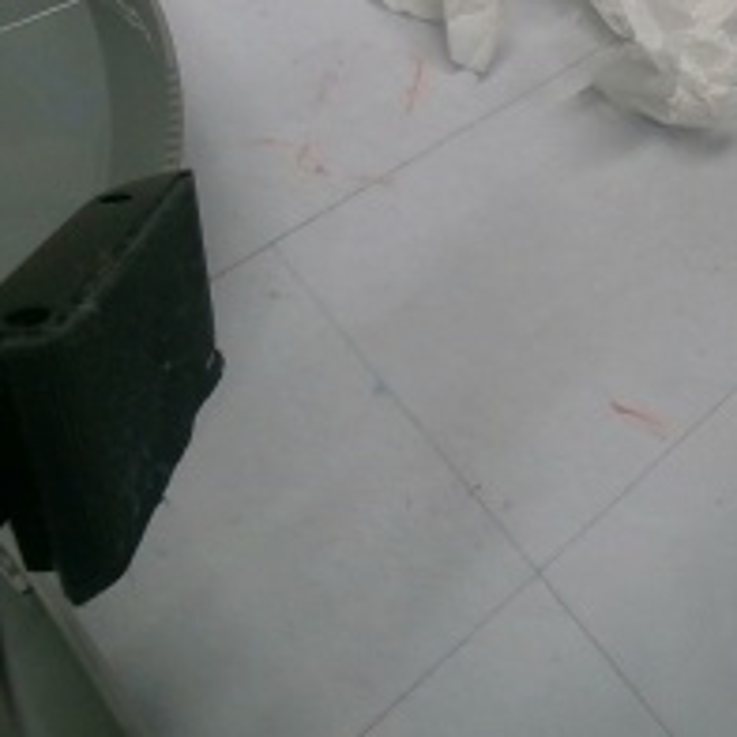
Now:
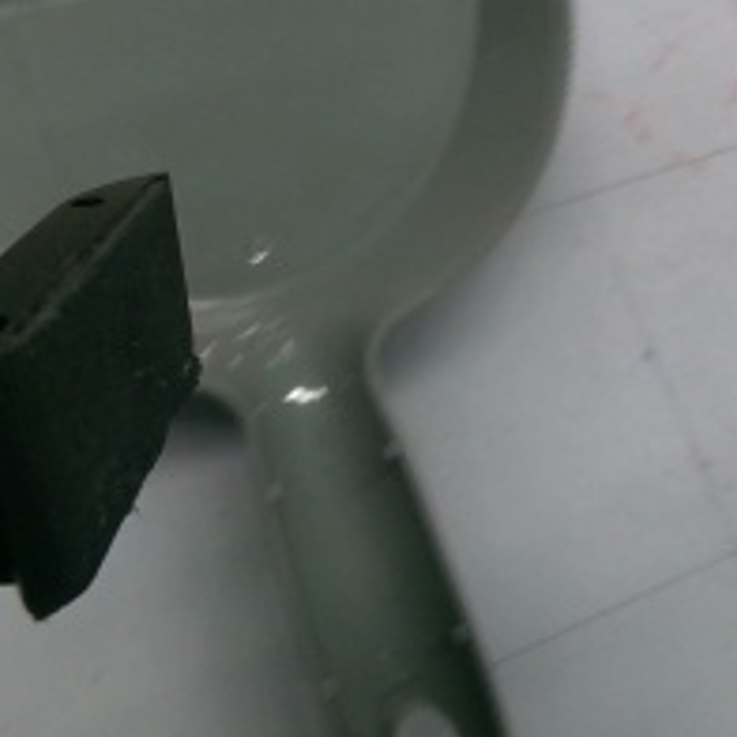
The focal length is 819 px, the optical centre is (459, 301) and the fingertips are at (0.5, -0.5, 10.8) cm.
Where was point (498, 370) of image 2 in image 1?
[211, 457]
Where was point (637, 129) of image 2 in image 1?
[312, 164]
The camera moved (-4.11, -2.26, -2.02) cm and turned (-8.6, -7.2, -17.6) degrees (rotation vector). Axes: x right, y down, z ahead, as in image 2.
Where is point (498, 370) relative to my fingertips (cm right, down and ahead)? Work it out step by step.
In image 1: (211, 457)
Lens distortion: small
With the camera's turn undone = (211, 457) rotated by (8.6, 7.2, 17.6) degrees = (305, 268)
Shift in x = 305 − 498 = -193 px
Pixels from centre = 305 − 459 = -154 px
Depth = (focal length × move right − pixels from centre × move ahead) / shift = (819 × (-4.11) − (-154) × (-2.02)) / (-193) = (-3366.09 − 311.08) / (-193) = -3677.17 / (-193) = 19.1 cm
Right of the camera = (x − centre x) × depth / focal length = (498 − 459) × 19.1 / 819 = 0.9 cm
Down from the camera = (y − centre y) × depth / focal length = (370 − 301) × 19.1 / 819 = 1.6 cm
Offset = (right, down, depth) − fingertips = (0.9, 1.6, 19.1) − (0.5, -0.5, 10.8) = (0.4, 2.1, 8.3) cm
If I closed now, would that point be between the fingertips? no
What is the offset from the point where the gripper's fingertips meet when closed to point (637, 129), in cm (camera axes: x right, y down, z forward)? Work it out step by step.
In image 1: (312, 164)
Lens distortion: small
With the camera's turn undone = (312, 164) rotated by (8.6, 7.2, 17.6) degrees = (480, 14)
Shift in x = 480 − 637 = -157 px
Pixels from centre = 480 − 459 = 21 px
Depth = (focal length × move right − pixels from centre × move ahead) / shift = (819 × (-4.11) − 21 × (-2.02)) / (-157) = (-3366.09 − (-42.42)) / (-157) = -3323.67 / (-157) = 21.2 cm
Right of the camera = (x − centre x) × depth / focal length = (637 − 459) × 21.2 / 819 = 4.6 cm
Down from the camera = (y − centre y) × depth / focal length = (129 − 301) × 21.2 / 819 = -4.5 cm
Offset = (right, down, depth) − fingertips = (4.6, -4.5, 21.2) − (0.5, -0.5, 10.8) = (4.1, -4.0, 10.4) cm
If I closed now, would that point be between the fingertips? no
